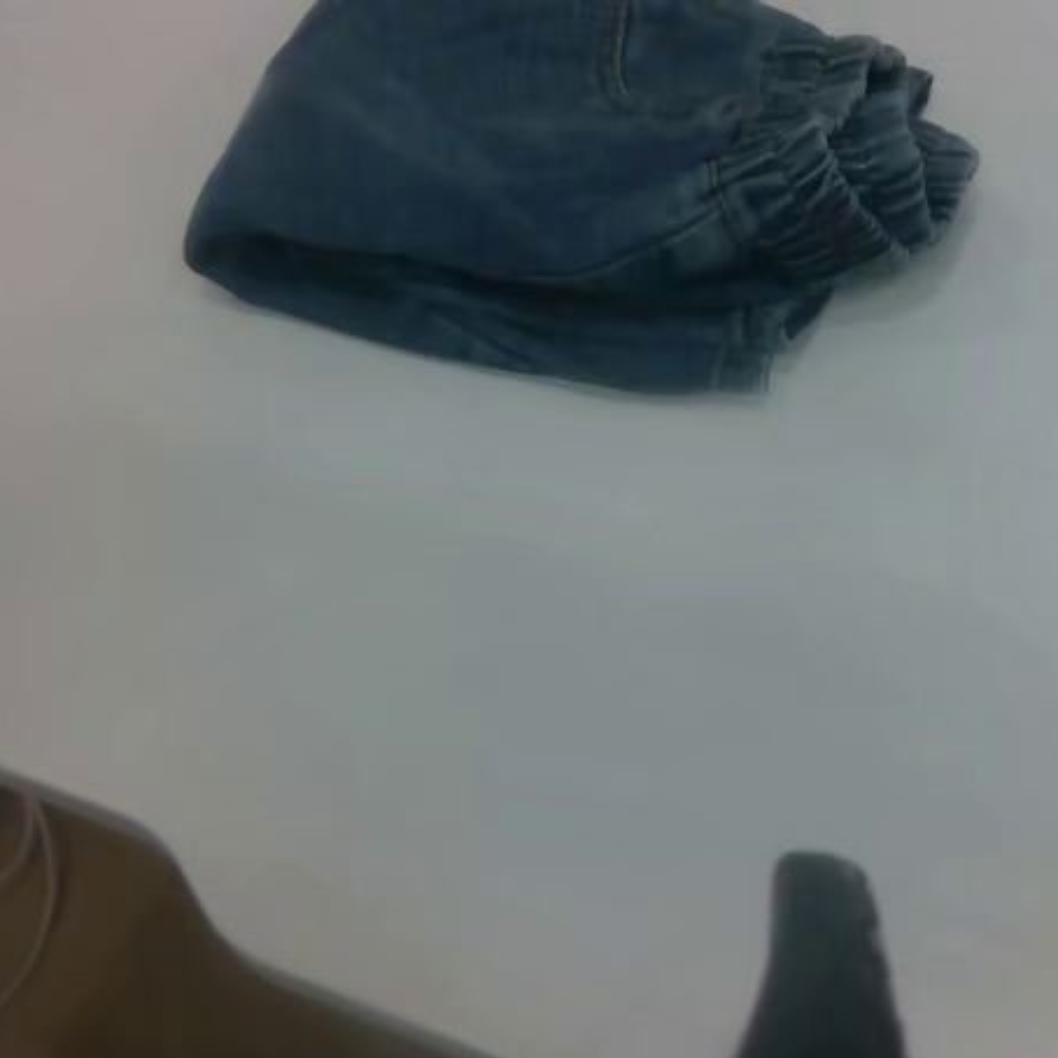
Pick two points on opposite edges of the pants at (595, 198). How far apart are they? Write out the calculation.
Actual size ~ 29.6 cm
Edges: (199, 198), (963, 198)
Size in the image = 963 - 199 = 764 px
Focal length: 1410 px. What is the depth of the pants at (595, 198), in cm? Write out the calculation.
Depth = focal length * actual size / size in the image = 1410 * 29.6 / 764 = 54.6 cm
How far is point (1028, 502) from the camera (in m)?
0.502
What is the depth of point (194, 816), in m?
0.451
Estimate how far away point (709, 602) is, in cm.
48.4
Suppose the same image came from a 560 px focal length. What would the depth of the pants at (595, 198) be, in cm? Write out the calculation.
Depth = focal length * actual size / size in the image = 560 * 29.6 / 764 = 21.7 cm
